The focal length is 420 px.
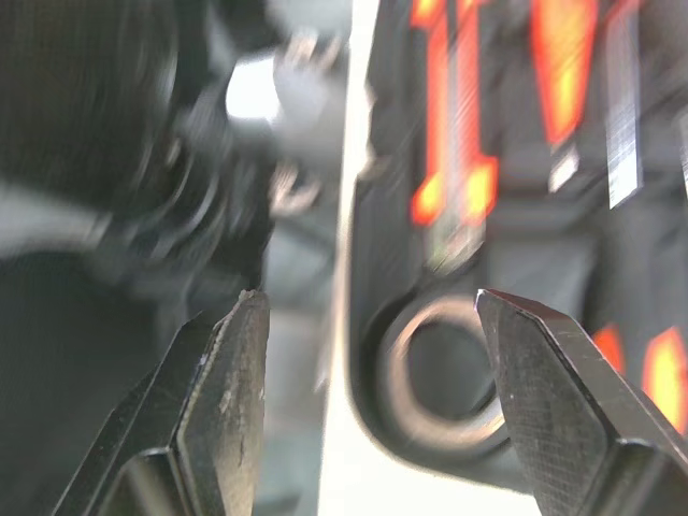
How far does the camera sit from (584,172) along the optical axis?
0.16 meters

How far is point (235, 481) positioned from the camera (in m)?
0.07

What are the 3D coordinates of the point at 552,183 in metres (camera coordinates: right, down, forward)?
(0.081, -0.026, 0.162)

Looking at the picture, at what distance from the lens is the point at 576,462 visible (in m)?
0.06

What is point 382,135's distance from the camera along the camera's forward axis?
0.18m

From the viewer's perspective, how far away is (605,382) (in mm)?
62

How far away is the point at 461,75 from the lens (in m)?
0.18

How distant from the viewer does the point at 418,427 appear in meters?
0.15

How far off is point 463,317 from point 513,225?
0.04m

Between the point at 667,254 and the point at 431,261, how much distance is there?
80 millimetres

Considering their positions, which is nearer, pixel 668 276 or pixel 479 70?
pixel 668 276

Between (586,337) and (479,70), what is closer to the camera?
(586,337)

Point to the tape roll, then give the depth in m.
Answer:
(435, 376), 0.153 m

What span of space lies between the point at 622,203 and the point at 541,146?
0.04 meters

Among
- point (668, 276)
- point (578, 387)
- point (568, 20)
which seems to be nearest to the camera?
point (578, 387)

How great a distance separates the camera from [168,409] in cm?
5.8

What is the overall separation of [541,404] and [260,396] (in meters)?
0.05

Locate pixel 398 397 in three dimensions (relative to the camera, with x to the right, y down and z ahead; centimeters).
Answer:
(2.0, 5.3, 15.4)
